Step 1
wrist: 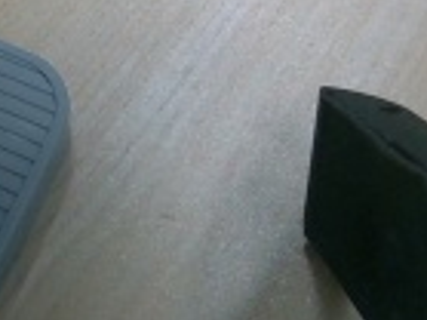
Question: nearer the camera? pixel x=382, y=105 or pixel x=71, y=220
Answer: pixel x=382, y=105

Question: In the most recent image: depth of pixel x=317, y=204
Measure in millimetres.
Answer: ~97 mm

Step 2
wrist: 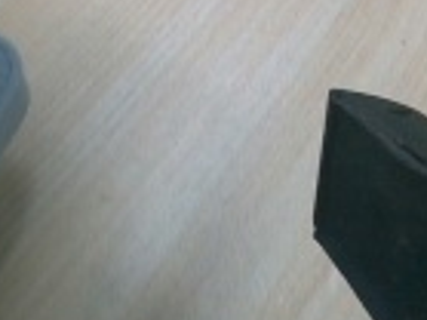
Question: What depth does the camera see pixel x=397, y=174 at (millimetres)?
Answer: ~83 mm

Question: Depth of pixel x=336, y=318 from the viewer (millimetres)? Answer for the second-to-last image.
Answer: ~112 mm

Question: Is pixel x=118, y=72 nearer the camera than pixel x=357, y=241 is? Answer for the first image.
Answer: no

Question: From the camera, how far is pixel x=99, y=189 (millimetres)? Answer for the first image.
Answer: ~119 mm

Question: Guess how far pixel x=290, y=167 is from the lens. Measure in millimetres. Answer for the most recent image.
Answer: ~166 mm

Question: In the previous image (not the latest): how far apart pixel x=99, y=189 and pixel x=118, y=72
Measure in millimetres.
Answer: ~25 mm

